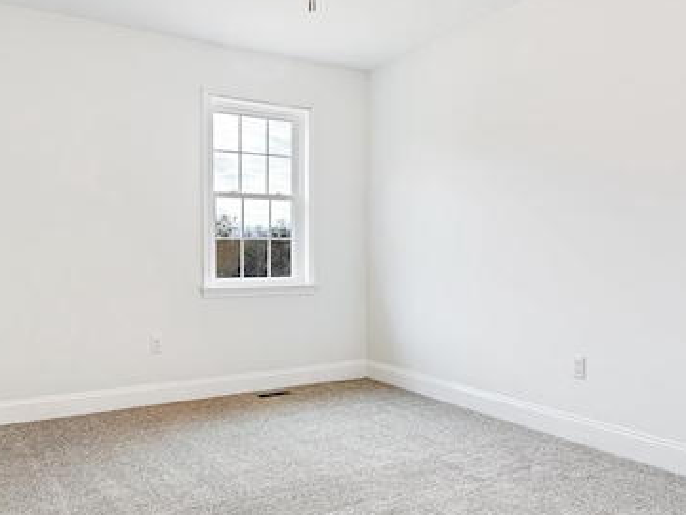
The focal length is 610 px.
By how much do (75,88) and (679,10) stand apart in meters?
3.40

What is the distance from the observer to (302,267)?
4841 mm

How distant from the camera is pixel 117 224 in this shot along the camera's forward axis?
401 cm

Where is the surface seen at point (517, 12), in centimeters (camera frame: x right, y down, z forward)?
(104, -148, 377)

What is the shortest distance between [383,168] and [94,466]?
3025 mm

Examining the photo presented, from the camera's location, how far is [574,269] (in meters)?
3.45

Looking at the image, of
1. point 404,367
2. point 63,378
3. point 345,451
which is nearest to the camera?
point 345,451

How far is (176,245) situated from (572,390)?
268cm

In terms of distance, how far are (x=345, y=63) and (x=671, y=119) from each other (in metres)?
2.58

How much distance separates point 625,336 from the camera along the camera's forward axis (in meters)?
3.20

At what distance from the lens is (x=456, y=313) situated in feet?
13.8

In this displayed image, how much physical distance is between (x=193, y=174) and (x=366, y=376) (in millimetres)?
2136

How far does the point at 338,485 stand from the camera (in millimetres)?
2720

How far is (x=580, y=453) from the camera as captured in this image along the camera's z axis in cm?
321

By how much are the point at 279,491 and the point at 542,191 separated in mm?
2238

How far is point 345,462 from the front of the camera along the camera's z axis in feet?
9.93

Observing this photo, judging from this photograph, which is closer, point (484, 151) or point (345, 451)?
point (345, 451)

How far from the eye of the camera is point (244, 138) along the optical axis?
4.63 m

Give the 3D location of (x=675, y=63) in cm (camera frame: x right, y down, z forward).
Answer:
(156, -91, 298)

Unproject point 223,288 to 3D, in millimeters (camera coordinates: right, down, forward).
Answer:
(-865, 228, 4383)

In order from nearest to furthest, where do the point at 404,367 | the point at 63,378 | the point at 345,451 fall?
the point at 345,451 < the point at 63,378 < the point at 404,367

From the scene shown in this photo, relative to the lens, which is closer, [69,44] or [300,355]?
[69,44]
